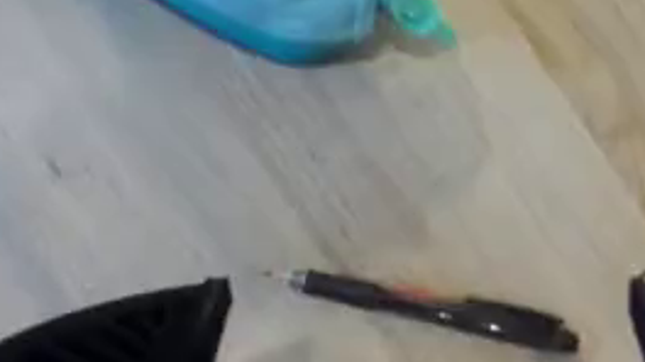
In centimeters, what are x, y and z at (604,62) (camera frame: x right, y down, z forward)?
(13.6, -5.7, 42.2)

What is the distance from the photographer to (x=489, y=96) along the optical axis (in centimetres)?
41.8

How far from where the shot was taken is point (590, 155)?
41.5 centimetres

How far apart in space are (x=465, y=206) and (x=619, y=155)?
7.9 centimetres

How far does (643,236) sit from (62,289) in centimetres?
26.4

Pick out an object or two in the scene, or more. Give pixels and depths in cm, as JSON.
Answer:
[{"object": "pen", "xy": [433, 311], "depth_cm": 39.7}]

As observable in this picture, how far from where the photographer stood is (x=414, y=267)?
40.5 cm

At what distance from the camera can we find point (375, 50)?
0.419 metres

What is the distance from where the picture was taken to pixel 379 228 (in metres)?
0.407

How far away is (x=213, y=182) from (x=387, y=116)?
0.084m

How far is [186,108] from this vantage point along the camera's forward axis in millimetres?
412

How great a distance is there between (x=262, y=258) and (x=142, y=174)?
0.064 meters

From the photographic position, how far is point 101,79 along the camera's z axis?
16.26 inches

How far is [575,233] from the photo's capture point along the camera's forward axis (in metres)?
0.409

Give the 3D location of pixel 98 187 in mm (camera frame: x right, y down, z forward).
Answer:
(-97, 3, 406)
